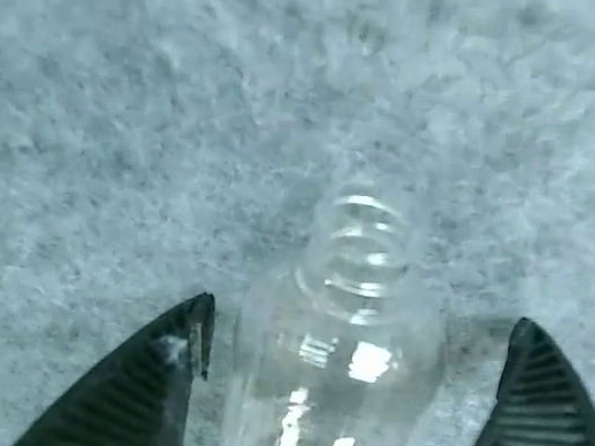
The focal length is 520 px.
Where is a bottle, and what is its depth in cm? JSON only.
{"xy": [338, 339], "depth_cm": 11.6}
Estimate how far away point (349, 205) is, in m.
0.109
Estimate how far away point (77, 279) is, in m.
0.128
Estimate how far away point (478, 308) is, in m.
0.116
